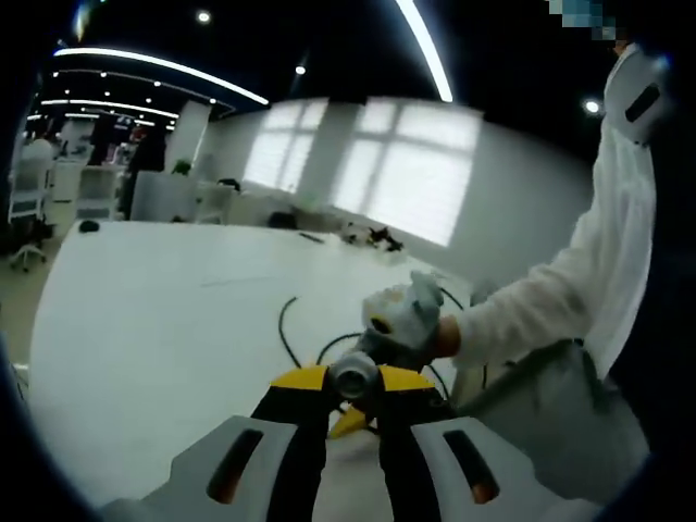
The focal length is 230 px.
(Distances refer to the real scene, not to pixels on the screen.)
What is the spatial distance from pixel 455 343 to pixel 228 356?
338 mm

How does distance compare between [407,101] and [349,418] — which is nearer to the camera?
[349,418]

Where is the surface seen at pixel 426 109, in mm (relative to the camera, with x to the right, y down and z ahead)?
(912, -1856, 2219)

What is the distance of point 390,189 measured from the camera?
8.321 ft

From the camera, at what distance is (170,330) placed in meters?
0.30

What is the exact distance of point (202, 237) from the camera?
79.6 centimetres

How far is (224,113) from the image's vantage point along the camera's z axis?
4.08 m

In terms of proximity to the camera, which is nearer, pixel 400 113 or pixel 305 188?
pixel 400 113

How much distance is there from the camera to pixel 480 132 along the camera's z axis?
196.4cm

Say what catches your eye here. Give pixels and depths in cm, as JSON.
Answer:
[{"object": "gland", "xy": [352, 376], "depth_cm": 9.4}]

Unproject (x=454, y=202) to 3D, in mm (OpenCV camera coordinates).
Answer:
(1090, -639, 2213)

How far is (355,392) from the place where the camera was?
0.09m

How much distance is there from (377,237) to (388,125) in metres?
1.62

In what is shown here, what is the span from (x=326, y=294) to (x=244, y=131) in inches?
184.45

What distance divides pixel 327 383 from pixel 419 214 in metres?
2.50

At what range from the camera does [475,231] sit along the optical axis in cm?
212.5

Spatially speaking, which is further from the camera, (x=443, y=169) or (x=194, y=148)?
(x=194, y=148)

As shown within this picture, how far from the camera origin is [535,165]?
1698 mm
